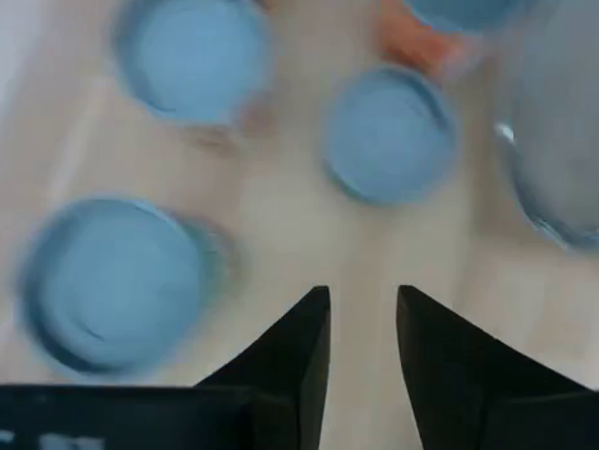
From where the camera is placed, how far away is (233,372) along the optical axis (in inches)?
2.47

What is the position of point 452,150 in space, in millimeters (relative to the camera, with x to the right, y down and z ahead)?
(78, -38, 207)

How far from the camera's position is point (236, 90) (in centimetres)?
18.6

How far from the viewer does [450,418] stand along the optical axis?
0.226 ft

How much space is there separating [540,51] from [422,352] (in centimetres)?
23.5

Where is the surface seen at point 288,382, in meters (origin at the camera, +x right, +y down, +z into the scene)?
(-0.002, 0.022, 0.059)

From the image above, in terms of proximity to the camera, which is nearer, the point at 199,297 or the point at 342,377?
the point at 199,297

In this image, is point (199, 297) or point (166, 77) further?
point (166, 77)

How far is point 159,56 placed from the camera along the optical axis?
0.612ft

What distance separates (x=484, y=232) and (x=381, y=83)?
0.412 feet

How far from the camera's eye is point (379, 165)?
0.679ft

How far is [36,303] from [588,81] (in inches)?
12.24

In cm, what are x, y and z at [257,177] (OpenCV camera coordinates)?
(-2.3, -2.6, 23.0)

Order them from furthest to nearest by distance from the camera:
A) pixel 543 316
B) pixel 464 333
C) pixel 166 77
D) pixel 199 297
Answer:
pixel 543 316, pixel 166 77, pixel 199 297, pixel 464 333

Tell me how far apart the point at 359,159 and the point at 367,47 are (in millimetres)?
79

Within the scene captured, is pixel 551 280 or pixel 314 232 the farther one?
pixel 551 280

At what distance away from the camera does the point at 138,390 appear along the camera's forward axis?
3.6 cm

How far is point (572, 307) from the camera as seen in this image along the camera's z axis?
265mm

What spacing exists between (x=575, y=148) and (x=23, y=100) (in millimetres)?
357

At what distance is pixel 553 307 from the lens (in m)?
0.265

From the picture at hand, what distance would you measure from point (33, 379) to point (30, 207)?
107 mm

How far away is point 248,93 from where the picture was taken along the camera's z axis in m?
0.185

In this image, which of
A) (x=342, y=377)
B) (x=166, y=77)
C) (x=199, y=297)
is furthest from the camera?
(x=342, y=377)
